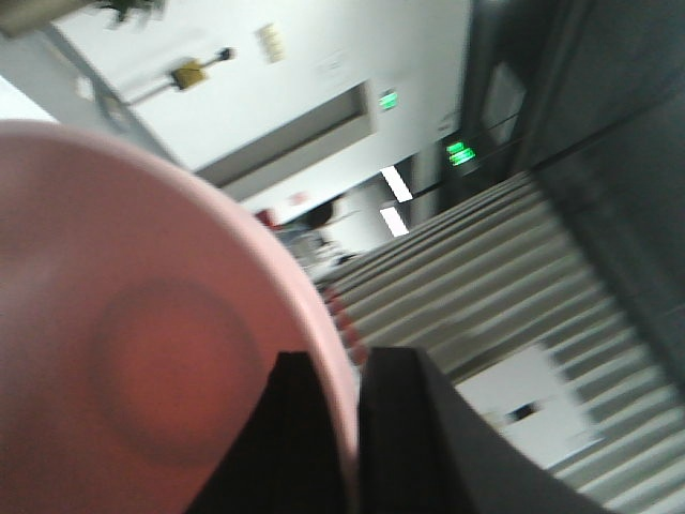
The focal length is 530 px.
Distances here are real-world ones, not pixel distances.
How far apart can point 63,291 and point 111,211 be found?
0.032m

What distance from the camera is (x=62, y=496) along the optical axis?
0.467 feet

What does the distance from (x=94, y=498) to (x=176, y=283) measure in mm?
62

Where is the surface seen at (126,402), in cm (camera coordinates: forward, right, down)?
(15.2, -6.1, 4.5)

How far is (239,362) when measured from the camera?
14.8 centimetres

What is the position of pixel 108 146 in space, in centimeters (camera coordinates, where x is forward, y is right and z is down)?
(10.7, -4.7, -2.0)

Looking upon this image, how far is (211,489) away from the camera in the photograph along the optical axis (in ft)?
0.234

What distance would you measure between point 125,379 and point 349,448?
3.63 inches

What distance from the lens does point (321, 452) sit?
81 millimetres

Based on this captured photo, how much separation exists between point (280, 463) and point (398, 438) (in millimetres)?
20

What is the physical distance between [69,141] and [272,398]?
0.218ft

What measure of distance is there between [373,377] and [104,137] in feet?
0.237

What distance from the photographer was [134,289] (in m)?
0.148

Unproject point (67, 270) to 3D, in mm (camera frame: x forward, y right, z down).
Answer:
(142, -73, 7)

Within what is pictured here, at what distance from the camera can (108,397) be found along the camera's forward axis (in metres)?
0.153

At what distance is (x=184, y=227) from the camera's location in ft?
0.439

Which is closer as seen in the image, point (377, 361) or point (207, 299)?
point (377, 361)

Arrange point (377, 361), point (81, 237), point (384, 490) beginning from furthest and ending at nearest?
point (81, 237)
point (377, 361)
point (384, 490)

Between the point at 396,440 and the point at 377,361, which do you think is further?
the point at 377,361

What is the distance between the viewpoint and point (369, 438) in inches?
3.39

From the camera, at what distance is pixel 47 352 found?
148 mm

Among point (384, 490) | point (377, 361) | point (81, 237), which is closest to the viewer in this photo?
point (384, 490)

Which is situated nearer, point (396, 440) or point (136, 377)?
point (396, 440)
